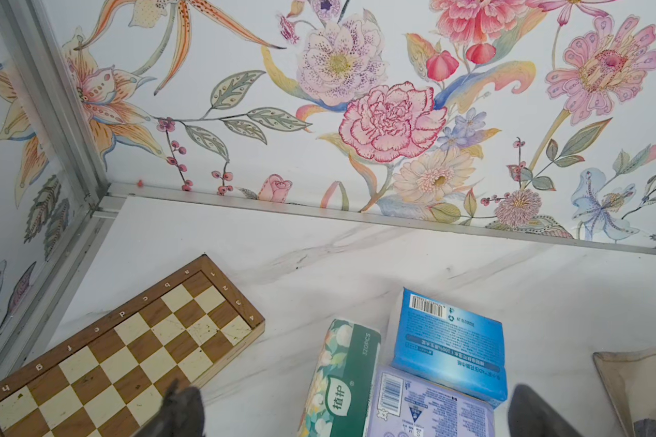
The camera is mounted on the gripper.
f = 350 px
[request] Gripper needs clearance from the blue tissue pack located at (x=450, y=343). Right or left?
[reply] left
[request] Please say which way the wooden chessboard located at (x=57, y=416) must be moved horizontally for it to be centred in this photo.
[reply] right
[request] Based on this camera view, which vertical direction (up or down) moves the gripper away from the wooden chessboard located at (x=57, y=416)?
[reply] up
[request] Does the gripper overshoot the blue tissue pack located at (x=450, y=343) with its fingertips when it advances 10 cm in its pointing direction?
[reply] no
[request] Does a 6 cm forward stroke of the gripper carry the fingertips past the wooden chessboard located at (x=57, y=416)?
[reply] no
